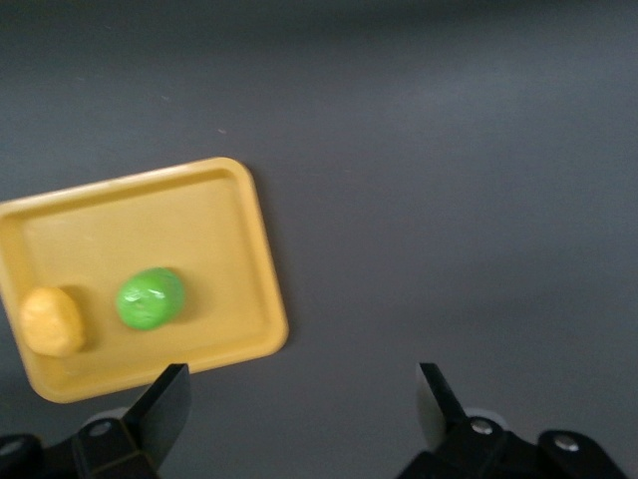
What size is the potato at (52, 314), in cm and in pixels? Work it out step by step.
Physical size ≈ 8.7 cm
Edges: (52, 287), (52, 356)
Size in pixels = 356 − 287 = 69 px
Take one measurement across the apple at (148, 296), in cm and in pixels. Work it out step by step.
Physical size ≈ 7.0 cm
Edges: (139, 273), (161, 324)
Size in pixels = √((161 − 139)² + (324 − 273)²) = 56 px
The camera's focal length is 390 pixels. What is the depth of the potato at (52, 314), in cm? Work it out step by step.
Distance from the camera = focal length × physical size / size in pixels = 390 × 8.7 / 69 = 49.2 cm
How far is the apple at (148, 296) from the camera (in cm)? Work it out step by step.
Distance from the camera = focal length × physical size / size in pixels = 390 × 7.0 / 56 = 48.8 cm
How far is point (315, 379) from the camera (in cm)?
55.2
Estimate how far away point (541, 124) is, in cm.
53.9
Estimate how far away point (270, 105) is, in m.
0.508
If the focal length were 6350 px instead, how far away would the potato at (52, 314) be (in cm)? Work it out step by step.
Distance from the camera = focal length × physical size / size in pixels = 6350 × 8.7 / 69 = 800.7 cm
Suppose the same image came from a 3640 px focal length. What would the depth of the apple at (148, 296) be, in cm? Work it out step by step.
Distance from the camera = focal length × physical size / size in pixels = 3640 × 7.0 / 56 = 455.0 cm
